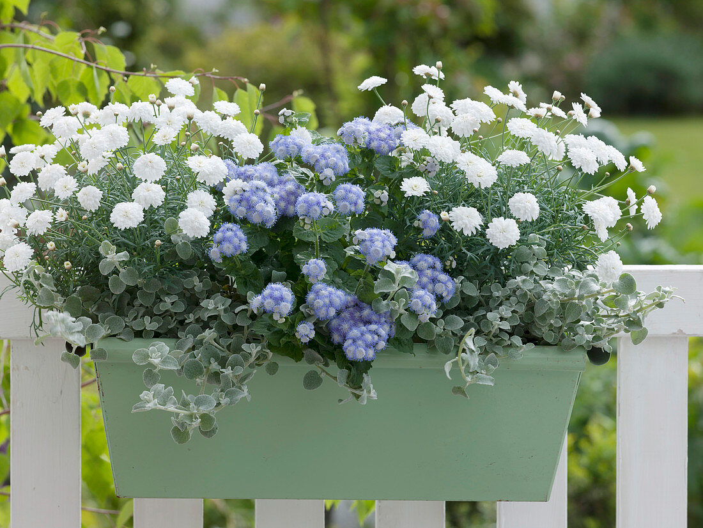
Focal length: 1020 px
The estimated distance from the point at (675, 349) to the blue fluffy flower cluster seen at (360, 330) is 1.8 ft.
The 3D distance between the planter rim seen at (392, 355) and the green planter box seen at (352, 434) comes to 0.4 ft.
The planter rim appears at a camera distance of 3.9 ft.
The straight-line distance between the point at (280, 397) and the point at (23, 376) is 1.4 ft.
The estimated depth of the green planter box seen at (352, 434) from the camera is 4.1 ft.
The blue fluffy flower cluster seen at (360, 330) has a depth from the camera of 3.7 ft.
